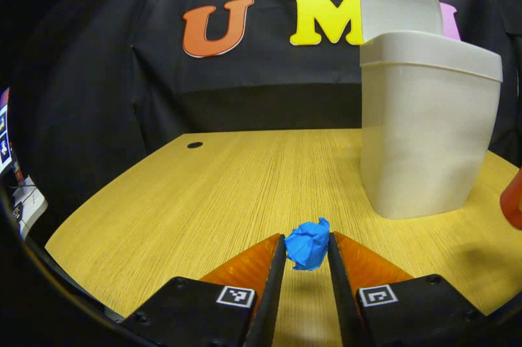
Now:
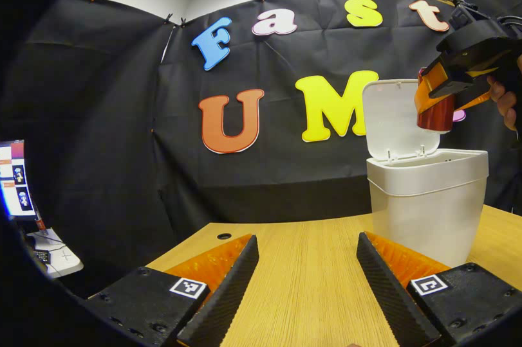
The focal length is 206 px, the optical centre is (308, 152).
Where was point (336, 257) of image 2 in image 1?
[315, 168]
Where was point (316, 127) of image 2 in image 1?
[307, 32]
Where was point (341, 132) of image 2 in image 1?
[333, 39]
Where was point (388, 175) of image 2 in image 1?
[388, 40]
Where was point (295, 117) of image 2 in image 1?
[284, 22]
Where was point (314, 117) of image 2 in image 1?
[305, 22]
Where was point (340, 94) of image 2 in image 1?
[336, 5]
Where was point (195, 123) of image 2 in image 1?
[177, 32]
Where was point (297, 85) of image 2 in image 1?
out of view
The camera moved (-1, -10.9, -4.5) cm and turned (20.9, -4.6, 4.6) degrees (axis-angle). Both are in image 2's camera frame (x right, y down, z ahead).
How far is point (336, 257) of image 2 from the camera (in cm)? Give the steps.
In image 1: (315, 168)
Lens distortion: too large to triangulate
Depth by eye ≈ 43.8 cm
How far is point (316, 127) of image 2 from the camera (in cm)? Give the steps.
In image 1: (307, 32)
Lens distortion: too large to triangulate
Depth by eye ≈ 76.1 cm
